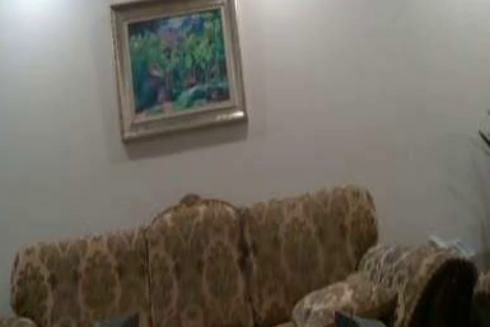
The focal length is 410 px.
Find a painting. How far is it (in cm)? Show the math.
Position in the image: (177, 50)
Edge pixels: (117, 70), (239, 57)
Size in the image = sqrt((239 - 117)**2 + (70 - 57)**2) = 123 px
Actual size ~ 77.6 cm
Depth = focal length * actual size / size in the image = 410 * 77.6 / 123 = 258.7 cm
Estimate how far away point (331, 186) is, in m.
2.645
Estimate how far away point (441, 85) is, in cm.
271.2
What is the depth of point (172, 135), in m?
2.629
